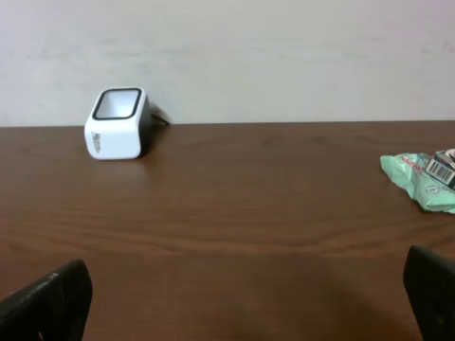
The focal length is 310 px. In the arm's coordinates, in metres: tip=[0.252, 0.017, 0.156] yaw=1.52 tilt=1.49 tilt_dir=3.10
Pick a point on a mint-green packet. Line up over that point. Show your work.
Mint-green packet: pixel (404, 166)
Spot straight below the gripper: below the image
Offset right in the image: about 0.209 m
Offset up in the image: about 0.290 m
Image right, in the arm's axes = (cos(yaw), sin(yaw)) = (cos(1.52), sin(1.52)) = (0.051, 0.999)
Image up, in the arm's axes = (-sin(yaw), cos(yaw)) = (-0.999, 0.051)
Move = offset right * image right + offset up * image up = 0.209 * (0.051, 0.999) + 0.290 * (-0.999, 0.051) = (-0.279, 0.224) m
Target = tip + move = (0.252, 0.017) + (-0.279, 0.224) = (-0.027, 0.241) m
Distance to move = sqrt((-0.279)^2 + 0.224^2) = 0.358 m
Lined up before moving (within 0.02 m)? 0.358 >= 0.02, so no
